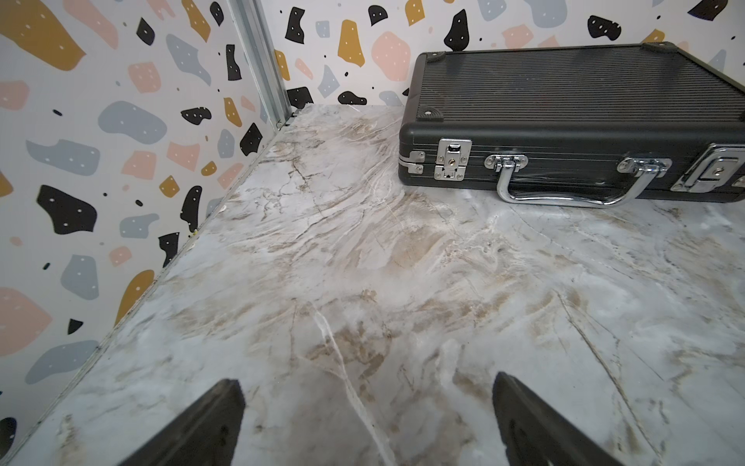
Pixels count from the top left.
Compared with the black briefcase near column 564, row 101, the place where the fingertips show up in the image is lower.
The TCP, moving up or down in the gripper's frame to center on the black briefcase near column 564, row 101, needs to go 0.088 m up.
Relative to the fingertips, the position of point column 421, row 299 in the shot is higher.
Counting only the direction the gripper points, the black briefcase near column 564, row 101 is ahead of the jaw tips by 0.206 m.
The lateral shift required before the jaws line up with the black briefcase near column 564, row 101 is 0.181 m right.
